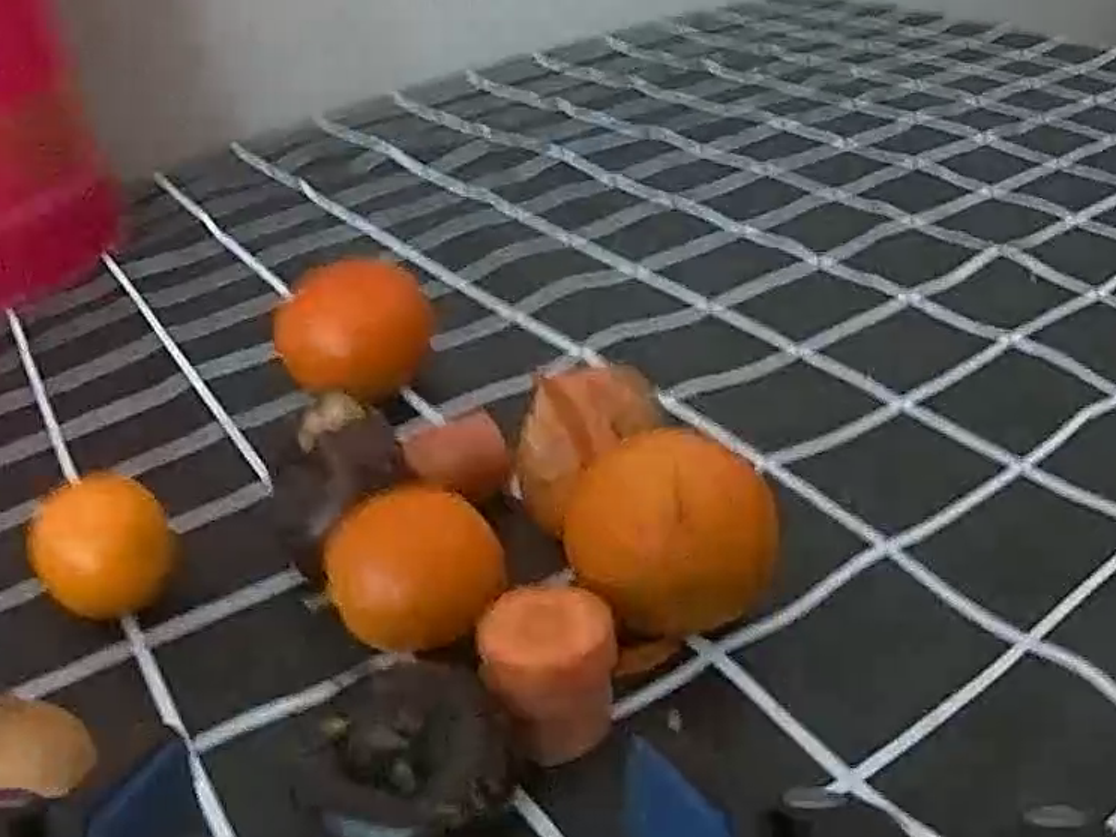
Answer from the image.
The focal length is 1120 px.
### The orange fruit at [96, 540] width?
Approximately 0.031 m

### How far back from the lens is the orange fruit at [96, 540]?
Approximately 0.226 m

